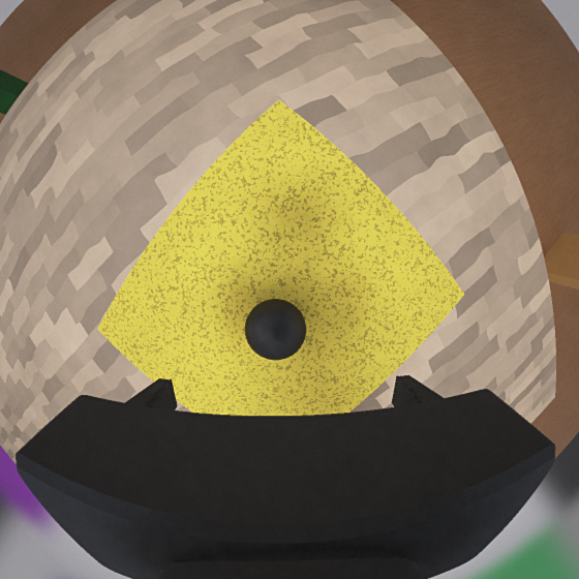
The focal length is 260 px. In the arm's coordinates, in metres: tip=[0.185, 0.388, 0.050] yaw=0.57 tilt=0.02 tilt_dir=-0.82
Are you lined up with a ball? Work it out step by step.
Ball: at (275, 329)
Going straight down, the gripper lands at: (282, 323)
Gap right in the picture ≈ -0.006 m
Gap up in the picture ≈ -0.004 m
Picture right, in the arm's axes = (cos(yaw), sin(yaw)) = (cos(0.57), sin(0.57)) = (0.842, 0.540)
Picture up, in the arm's axes = (-sin(yaw), cos(yaw)) = (-0.540, 0.842)
Move = gap right × picture right + gap up × picture up = -0.006 × (0.842, 0.540) + (-0.004) × (-0.540, 0.842) = (-0.003, -0.007) m
Target = tip + move = (0.185, 0.388) + (-0.003, -0.007) = (0.182, 0.381) m
Length of the move = √((-0.003)² + (-0.007)²) = 0.008 m
Lined up (within 0.02 m)? 0.008 < 0.02, so yes
